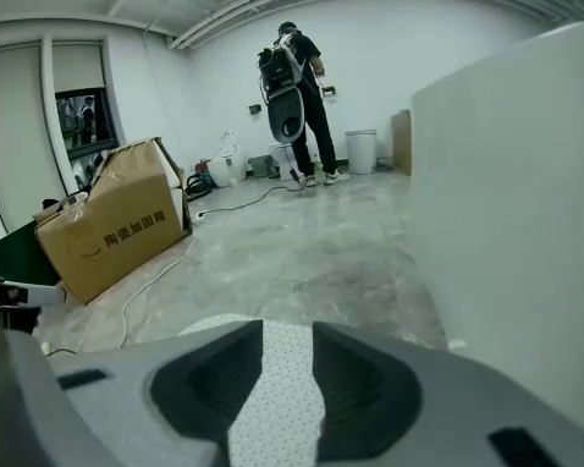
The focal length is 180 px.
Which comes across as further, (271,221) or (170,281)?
(271,221)

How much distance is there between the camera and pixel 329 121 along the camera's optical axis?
2.320 meters

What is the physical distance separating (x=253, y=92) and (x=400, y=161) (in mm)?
2303

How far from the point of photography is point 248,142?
9.136 feet

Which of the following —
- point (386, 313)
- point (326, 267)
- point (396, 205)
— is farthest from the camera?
point (396, 205)

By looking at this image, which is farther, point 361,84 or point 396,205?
point 361,84

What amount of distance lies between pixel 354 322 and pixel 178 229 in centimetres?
110.2

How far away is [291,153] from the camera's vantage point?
206.5 cm

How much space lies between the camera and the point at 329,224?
3.150 feet

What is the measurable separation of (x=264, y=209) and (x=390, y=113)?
86.59 inches

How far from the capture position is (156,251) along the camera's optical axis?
94.9cm

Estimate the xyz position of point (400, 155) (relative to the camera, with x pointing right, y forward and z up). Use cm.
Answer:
(125.9, 188.1, 90.2)

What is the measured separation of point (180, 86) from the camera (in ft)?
7.142

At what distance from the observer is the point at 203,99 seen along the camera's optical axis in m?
2.557

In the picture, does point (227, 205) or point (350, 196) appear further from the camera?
point (227, 205)

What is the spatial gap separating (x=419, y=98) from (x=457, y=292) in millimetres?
539

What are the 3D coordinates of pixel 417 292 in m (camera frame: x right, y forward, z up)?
(0.369, 0.471, -0.174)

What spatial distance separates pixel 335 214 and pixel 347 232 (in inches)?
9.40

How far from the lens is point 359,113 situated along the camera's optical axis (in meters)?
2.156

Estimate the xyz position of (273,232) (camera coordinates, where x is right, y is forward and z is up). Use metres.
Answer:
(-0.102, 0.978, 0.003)

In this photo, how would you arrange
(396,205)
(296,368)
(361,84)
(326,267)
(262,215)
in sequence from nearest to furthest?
1. (296,368)
2. (326,267)
3. (396,205)
4. (262,215)
5. (361,84)

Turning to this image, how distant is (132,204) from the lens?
2.528ft

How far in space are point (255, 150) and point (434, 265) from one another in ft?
9.702
